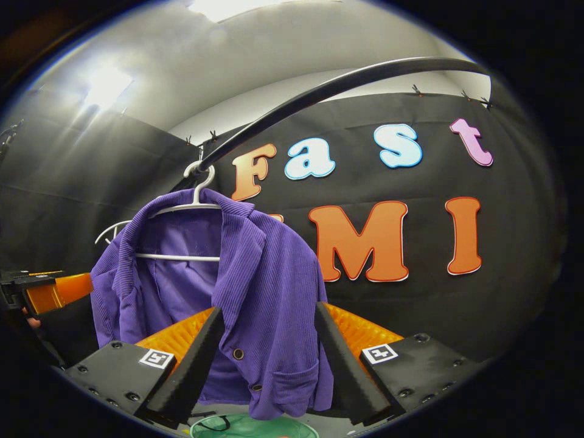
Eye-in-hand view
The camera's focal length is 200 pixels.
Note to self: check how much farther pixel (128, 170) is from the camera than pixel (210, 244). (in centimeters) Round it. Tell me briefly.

I'd say 51 cm.

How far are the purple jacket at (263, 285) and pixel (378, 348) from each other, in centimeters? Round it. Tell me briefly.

22 cm

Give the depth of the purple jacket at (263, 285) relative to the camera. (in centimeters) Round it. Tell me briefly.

It's 27 cm away.

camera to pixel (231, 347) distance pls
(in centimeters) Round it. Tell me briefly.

Depth: 24 cm.

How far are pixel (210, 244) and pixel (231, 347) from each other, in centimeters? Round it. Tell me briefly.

Approximately 21 cm.

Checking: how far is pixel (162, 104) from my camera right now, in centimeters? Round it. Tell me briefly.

Approximately 196 cm.

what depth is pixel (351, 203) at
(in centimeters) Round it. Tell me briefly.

Roughly 73 cm.

